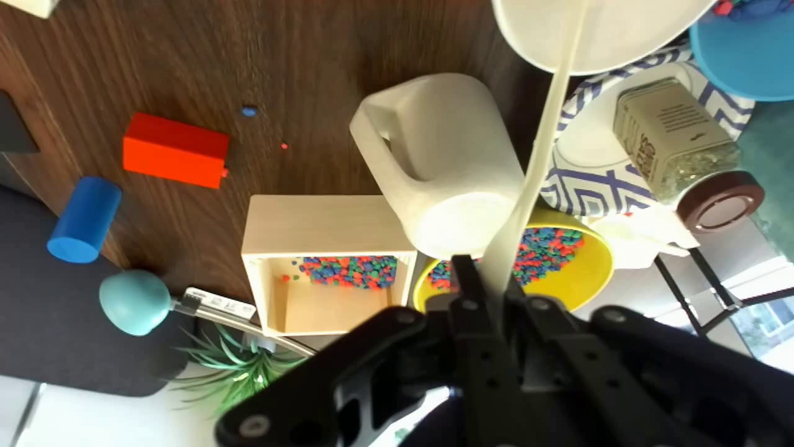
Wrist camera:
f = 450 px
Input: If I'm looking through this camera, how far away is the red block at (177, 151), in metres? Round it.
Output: ~0.31 m
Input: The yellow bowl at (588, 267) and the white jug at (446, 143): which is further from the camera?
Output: The yellow bowl
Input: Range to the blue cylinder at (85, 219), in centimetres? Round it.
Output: ~33 cm
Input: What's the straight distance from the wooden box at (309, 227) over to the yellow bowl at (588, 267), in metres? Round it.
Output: ~0.27 m
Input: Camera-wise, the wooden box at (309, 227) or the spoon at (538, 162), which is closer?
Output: The spoon
